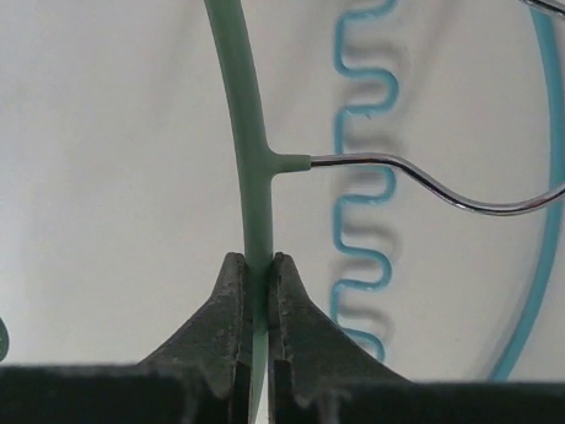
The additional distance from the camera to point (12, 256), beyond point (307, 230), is 6.3 centimeters.
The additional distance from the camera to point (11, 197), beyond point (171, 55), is 5.1 centimeters.
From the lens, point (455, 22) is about 26.2 centimeters away.
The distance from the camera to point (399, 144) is 28.1 centimeters.
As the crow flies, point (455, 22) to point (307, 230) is 13.3 centimeters.
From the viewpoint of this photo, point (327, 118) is 28.9 centimeters away.
